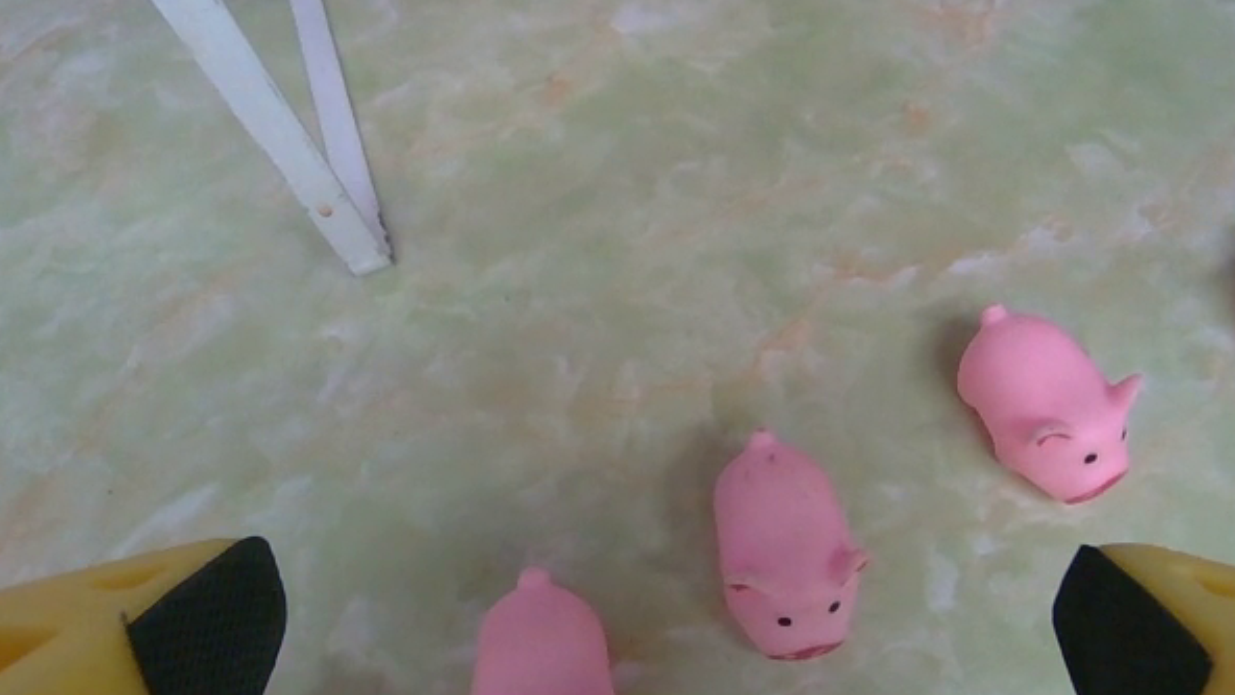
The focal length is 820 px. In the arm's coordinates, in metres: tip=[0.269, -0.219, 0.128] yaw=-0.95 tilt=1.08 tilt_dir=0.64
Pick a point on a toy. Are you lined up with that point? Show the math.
Toy: pixel (793, 562)
Where the gripper would land if lowered straight down: (687, 666)
Error right in the picture ≈ 0.024 m
Error up in the picture ≈ 0.018 m
Picture right, in the arm's axes = (cos(yaw), sin(yaw)) = (cos(-0.95), sin(-0.95)) = (0.582, -0.813)
Picture up, in the arm's axes = (-sin(yaw), cos(yaw)) = (0.813, 0.582)
Move = error right × picture right + error up × picture up = 0.024 × (0.582, -0.813) + 0.018 × (0.813, 0.582) = (0.029, -0.009) m
Goal = tip + move = (0.269, -0.219) + (0.029, -0.009) = (0.298, -0.228) m
Distance to move = √(0.029² + (-0.009)²) = 0.030 m
Lined up (within 0.02 m)? 0.030 ≥ 0.02, so no
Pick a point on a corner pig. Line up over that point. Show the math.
Corner pig: pixel (1052, 416)
Where the gripper would land if lowered straight down: (687, 666)
Error right in the picture ≈ 0.087 m
Error up in the picture ≈ 0.051 m
Picture right, in the arm's axes = (cos(yaw), sin(yaw)) = (cos(-0.95), sin(-0.95)) = (0.582, -0.813)
Picture up, in the arm's axes = (-sin(yaw), cos(yaw)) = (0.813, 0.582)
Move = error right × picture right + error up × picture up = 0.087 × (0.582, -0.813) + 0.051 × (0.813, 0.582) = (0.092, -0.041) m
Goal = tip + move = (0.269, -0.219) + (0.092, -0.041) = (0.361, -0.260) m
Distance to move = √(0.092² + (-0.041)²) = 0.101 m
Lined up before the move (within 0.02 m)? 0.101 ≥ 0.02, so no
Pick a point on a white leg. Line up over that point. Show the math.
White leg: pixel (186, 9)
Where the gripper would land if lowered straight down: (687, 666)
Error right in the picture ≈ -0.098 m
Error up in the picture ≈ 0.106 m
Picture right, in the arm's axes = (cos(yaw), sin(yaw)) = (cos(-0.95), sin(-0.95)) = (0.582, -0.813)
Picture up, in the arm's axes = (-sin(yaw), cos(yaw)) = (0.813, 0.582)
Move = error right × picture right + error up × picture up = -0.098 × (0.582, -0.813) + 0.106 × (0.813, 0.582) = (0.029, 0.141) m
Goal = tip + move = (0.269, -0.219) + (0.029, 0.141) = (0.298, -0.078) m
Distance to move = √(0.029² + 0.141²) = 0.144 m
Lined up before the move (within 0.02 m)? 0.144 ≥ 0.02, so no
